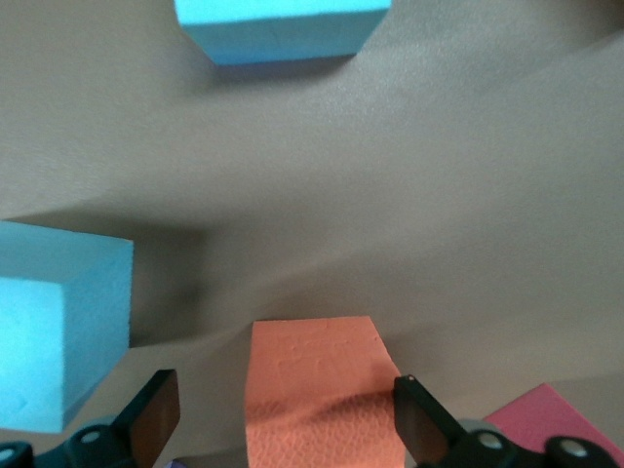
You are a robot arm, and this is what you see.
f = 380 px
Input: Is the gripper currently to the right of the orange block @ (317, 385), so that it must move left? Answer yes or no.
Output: No
